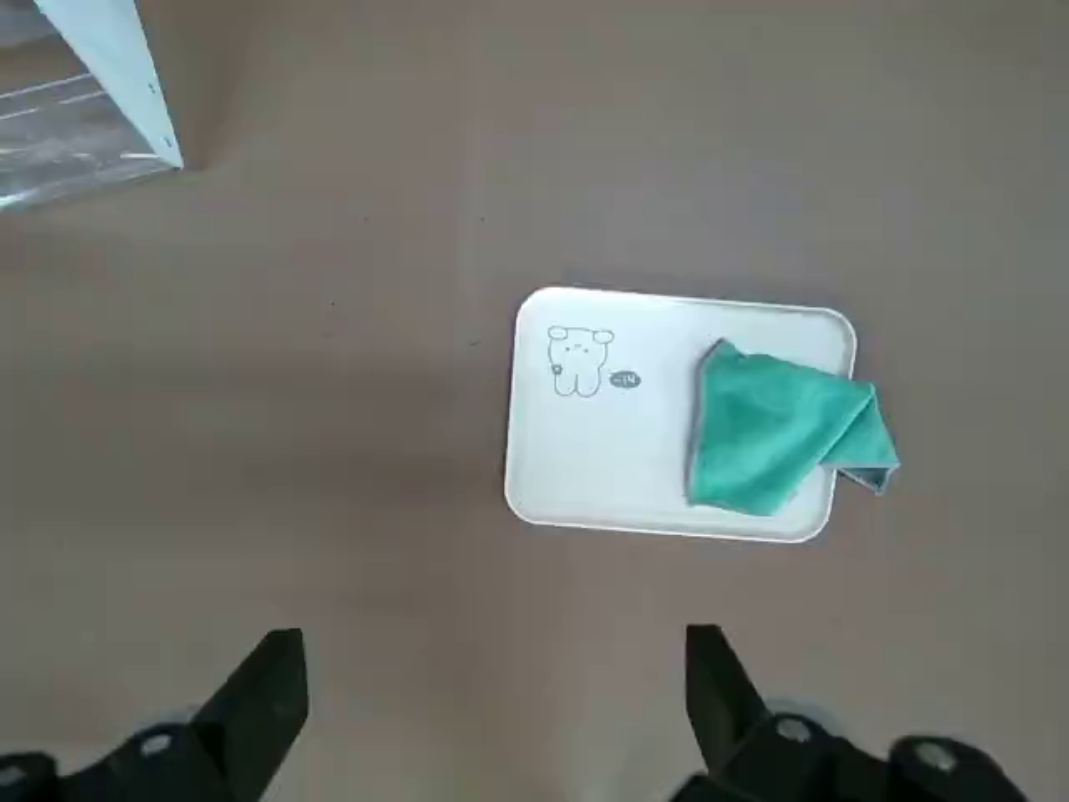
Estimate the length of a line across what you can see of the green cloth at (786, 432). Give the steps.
Actual size ≈ 17.8 cm
Endpoints: (695, 423), (892, 444)
Size in the image = √((892 − 695)² + (444 − 423)²) = 198 px
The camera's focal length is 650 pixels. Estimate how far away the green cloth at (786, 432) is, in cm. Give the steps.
Depth = focal length × actual size ÷ size in the image = 650 × 17.8 ÷ 198 = 58.4 cm
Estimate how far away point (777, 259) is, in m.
0.575
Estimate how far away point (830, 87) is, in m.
0.551
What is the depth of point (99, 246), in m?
0.579
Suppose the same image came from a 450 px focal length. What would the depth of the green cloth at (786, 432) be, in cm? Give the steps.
Depth = focal length × actual size ÷ size in the image = 450 × 17.8 ÷ 198 = 40.5 cm
